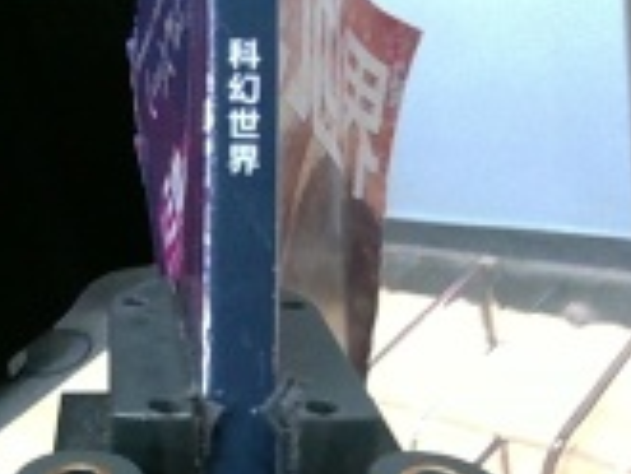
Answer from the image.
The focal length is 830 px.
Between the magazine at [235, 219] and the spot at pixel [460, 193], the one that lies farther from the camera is the spot at pixel [460, 193].
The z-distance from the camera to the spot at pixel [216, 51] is 9 cm.
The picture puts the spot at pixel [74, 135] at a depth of 169 cm.
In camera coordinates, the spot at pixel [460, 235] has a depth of 194 cm.
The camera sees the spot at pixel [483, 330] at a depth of 42 cm.
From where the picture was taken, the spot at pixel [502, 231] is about 188 cm away.
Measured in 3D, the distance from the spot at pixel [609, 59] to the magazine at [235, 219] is 161 cm.
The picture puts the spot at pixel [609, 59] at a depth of 159 cm.
